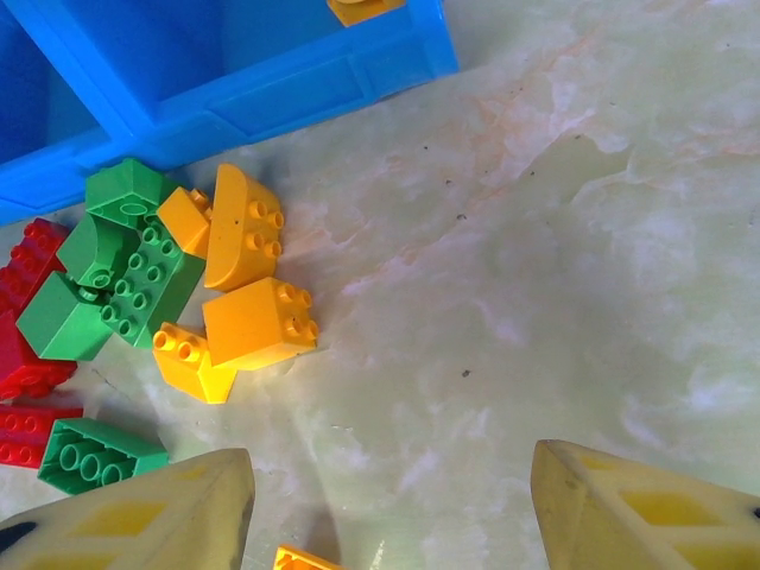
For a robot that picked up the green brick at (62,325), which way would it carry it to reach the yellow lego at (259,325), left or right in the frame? Right.
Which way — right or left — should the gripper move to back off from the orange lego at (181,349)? Right.
